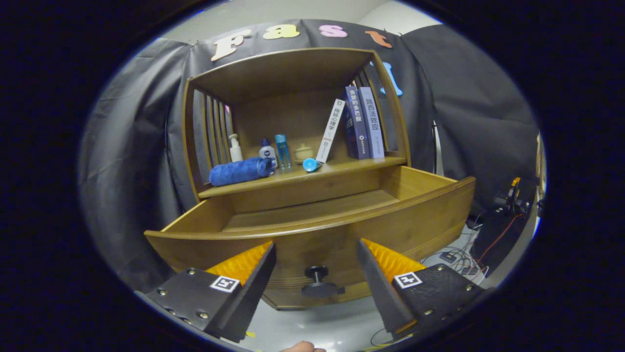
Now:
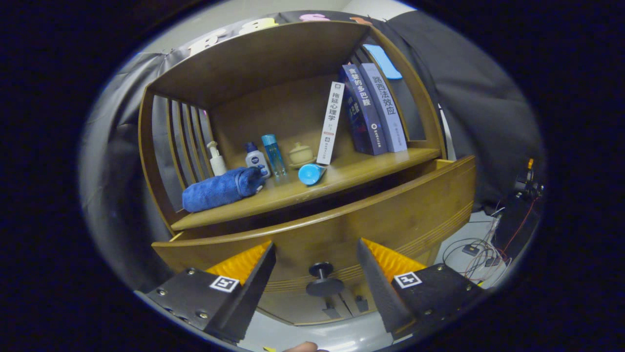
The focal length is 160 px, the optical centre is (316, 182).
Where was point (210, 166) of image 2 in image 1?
[230, 154]
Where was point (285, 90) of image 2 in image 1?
[298, 99]
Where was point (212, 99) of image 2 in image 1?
[236, 99]
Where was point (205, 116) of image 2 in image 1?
[228, 111]
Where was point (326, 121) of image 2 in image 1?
[327, 130]
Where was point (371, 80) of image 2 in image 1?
[365, 102]
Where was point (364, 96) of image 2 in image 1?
[358, 114]
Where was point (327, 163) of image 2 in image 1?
[323, 161]
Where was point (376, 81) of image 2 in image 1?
[368, 103]
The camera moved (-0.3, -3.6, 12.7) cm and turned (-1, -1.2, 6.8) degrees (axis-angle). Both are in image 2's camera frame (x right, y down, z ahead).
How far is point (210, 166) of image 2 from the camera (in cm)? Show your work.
In image 1: (230, 154)
Lens distortion: too large to triangulate
Depth ≈ 42.7 cm
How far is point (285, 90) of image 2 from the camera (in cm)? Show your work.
In image 1: (298, 99)
Lens distortion: too large to triangulate
Depth ≈ 48.3 cm
